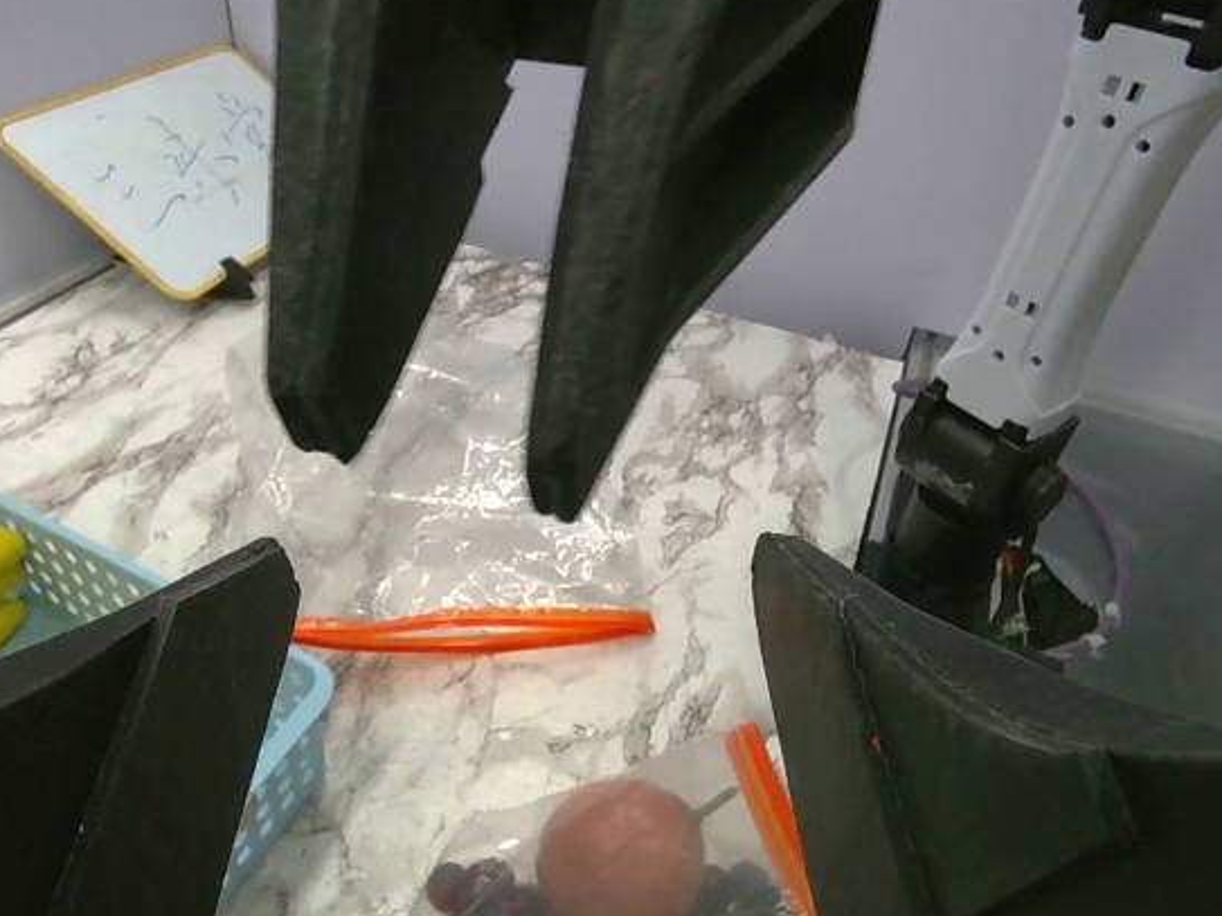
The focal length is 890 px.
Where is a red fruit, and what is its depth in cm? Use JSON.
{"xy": [649, 883], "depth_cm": 33.9}
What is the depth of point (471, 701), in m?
0.486
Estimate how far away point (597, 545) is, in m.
0.583
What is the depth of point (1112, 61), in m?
0.367
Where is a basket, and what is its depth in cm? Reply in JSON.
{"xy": [77, 581], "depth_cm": 46.5}
